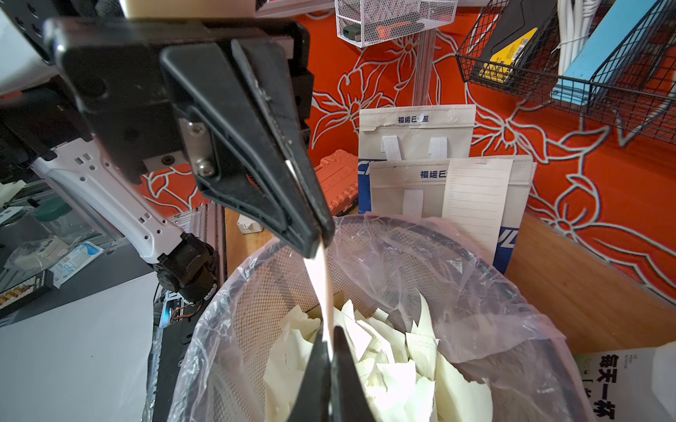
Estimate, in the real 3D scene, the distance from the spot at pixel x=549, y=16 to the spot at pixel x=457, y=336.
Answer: 46.5 cm
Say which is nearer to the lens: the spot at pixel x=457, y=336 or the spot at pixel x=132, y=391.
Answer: the spot at pixel x=457, y=336
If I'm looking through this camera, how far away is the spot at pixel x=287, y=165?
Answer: 8.6 cm
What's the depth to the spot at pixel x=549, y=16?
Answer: 36.2 cm
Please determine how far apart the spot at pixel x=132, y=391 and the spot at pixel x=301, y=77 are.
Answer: 53.8 cm
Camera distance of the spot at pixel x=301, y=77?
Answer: 13.4 cm
